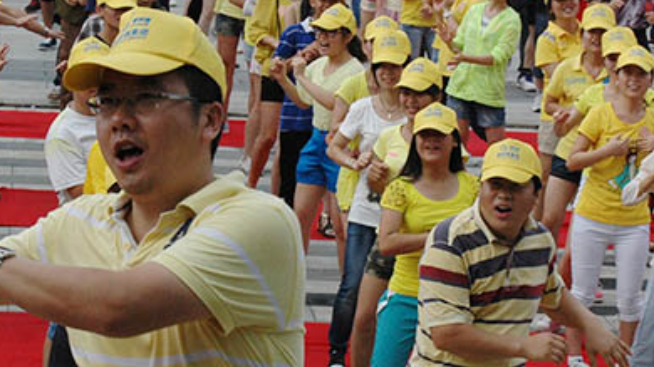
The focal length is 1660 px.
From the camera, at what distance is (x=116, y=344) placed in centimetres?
347

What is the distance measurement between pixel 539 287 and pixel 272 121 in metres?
6.70

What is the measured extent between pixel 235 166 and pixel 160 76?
11.5m

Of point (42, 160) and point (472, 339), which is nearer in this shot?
point (472, 339)

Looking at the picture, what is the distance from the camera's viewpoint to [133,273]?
10.3ft

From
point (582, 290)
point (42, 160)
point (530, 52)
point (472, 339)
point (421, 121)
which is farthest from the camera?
point (530, 52)

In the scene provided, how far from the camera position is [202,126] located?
11.7 ft

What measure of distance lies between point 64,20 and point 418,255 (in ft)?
25.7

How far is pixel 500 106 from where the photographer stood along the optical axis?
41.7ft

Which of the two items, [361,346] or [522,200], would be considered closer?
[522,200]

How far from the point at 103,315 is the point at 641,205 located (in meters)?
7.14

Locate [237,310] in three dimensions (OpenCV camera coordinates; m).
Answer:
(-0.18, 0.26, 3.35)

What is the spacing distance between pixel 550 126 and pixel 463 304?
567 cm

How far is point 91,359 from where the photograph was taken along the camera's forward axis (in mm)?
3539

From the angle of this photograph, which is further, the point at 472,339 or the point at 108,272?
the point at 472,339

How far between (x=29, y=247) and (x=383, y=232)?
189 inches

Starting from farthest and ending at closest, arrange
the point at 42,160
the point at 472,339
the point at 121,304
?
the point at 42,160, the point at 472,339, the point at 121,304

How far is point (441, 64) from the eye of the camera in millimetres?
14424

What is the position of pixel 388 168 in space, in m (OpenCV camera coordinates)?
(0.34, -0.08, 9.20)

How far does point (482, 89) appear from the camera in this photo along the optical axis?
1265 cm

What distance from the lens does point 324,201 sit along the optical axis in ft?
45.8

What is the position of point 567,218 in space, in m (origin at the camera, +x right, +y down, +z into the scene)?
(1.98, 0.29, 13.65)

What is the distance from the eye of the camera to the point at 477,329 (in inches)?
253
